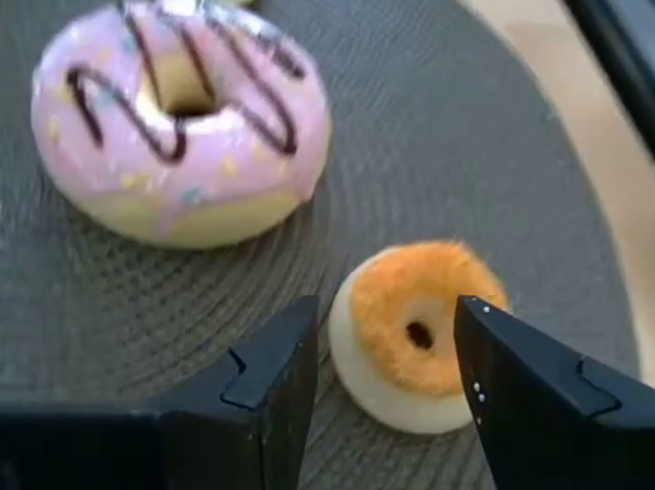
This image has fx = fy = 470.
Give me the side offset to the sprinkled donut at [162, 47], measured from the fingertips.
5.9 cm left.
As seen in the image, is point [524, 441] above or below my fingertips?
Below.
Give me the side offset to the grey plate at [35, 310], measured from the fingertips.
8.6 cm left.
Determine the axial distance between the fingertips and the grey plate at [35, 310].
~0.7 cm.
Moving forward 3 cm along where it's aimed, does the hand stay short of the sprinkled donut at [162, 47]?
Yes.
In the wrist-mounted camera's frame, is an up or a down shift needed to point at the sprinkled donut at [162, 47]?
Up.
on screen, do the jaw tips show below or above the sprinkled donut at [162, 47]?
Below.
